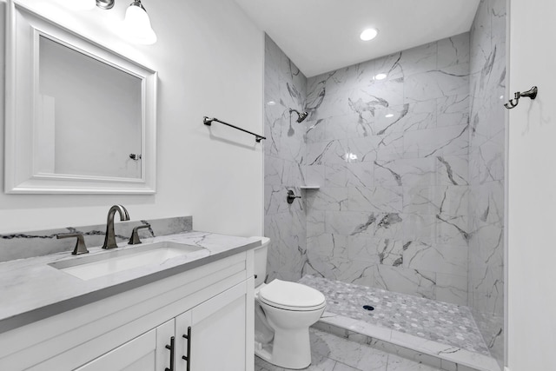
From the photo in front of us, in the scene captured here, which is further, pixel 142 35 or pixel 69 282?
pixel 142 35

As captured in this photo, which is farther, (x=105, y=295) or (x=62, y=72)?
(x=62, y=72)

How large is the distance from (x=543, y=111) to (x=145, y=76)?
72.4 inches

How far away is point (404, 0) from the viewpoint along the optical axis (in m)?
1.92

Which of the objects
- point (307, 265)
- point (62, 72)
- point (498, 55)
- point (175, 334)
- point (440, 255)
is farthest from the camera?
point (307, 265)

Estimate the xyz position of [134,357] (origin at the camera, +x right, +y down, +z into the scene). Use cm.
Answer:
(-42, 50, 69)

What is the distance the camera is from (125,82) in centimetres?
123

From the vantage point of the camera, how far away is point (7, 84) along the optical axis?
857mm

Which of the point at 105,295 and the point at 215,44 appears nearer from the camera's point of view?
the point at 105,295

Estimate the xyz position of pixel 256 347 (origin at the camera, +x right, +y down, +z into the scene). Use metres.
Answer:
(-0.16, 1.20, 1.77)

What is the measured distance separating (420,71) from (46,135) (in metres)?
3.04

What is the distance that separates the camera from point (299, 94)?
301 cm

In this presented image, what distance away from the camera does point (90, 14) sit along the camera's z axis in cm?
109

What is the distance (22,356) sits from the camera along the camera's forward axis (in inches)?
19.6

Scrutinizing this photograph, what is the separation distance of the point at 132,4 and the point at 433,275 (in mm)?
3137

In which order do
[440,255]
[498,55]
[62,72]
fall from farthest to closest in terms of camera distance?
[440,255] > [498,55] > [62,72]

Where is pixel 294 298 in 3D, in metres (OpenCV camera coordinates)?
(0.11, 0.77, 1.64)

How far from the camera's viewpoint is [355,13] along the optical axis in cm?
205

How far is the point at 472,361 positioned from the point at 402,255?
1105mm

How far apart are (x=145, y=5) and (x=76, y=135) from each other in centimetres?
82

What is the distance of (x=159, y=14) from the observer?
137 cm

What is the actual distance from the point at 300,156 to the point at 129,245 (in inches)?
86.8

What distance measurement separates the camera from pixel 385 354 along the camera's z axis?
174cm
